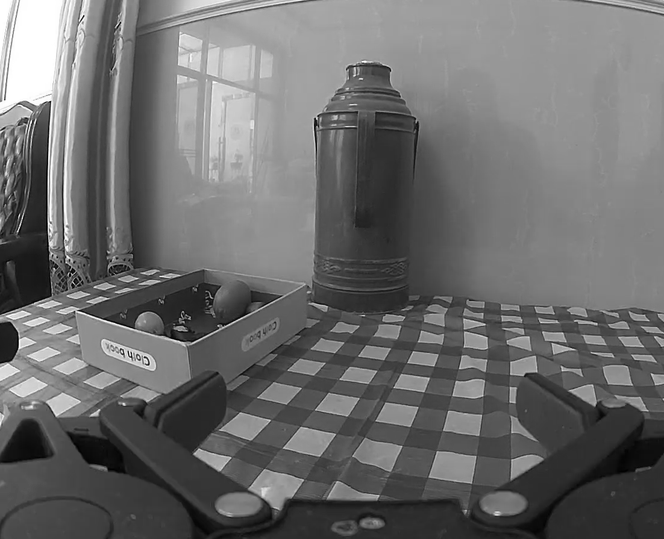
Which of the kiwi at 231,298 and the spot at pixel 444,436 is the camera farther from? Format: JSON {"answer": "kiwi at 231,298"}
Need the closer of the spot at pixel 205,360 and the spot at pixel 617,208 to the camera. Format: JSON {"answer": "spot at pixel 205,360"}
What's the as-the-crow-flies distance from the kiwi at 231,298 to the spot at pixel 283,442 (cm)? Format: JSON {"answer_cm": 26.6}
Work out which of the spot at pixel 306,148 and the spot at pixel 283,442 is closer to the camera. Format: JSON {"answer": "spot at pixel 283,442"}
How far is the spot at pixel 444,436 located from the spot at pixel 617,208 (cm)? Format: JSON {"answer_cm": 52.7}
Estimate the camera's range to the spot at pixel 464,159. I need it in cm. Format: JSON {"answer_cm": 69.0}
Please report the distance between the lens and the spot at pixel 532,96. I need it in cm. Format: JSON {"answer_cm": 63.3}
